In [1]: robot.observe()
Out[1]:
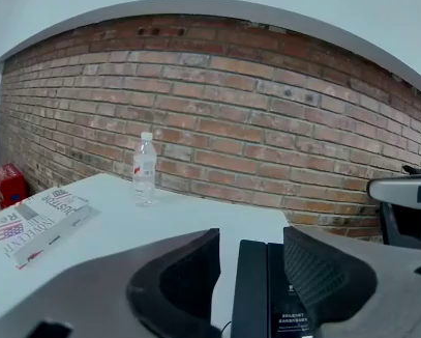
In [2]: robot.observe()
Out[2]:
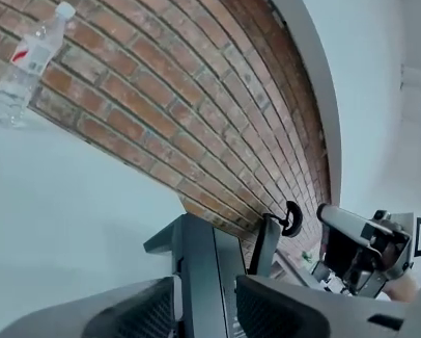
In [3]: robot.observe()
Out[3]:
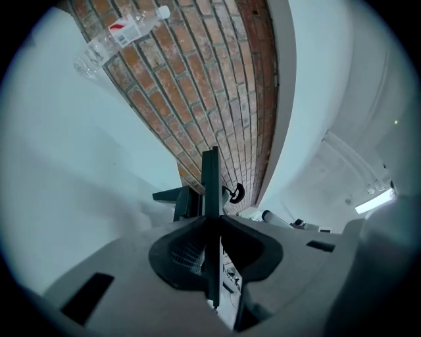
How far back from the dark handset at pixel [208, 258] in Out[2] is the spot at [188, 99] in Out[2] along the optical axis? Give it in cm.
Something like 29.1 centimetres.
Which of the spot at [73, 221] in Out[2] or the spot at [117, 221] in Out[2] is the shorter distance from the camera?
The spot at [73, 221] in Out[2] is nearer.
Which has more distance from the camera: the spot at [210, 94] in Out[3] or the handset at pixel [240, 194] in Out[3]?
The handset at pixel [240, 194] in Out[3].
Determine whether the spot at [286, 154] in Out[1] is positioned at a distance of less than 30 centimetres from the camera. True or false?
False
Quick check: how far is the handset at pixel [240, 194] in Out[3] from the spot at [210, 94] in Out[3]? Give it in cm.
Approximately 69.2 centimetres.
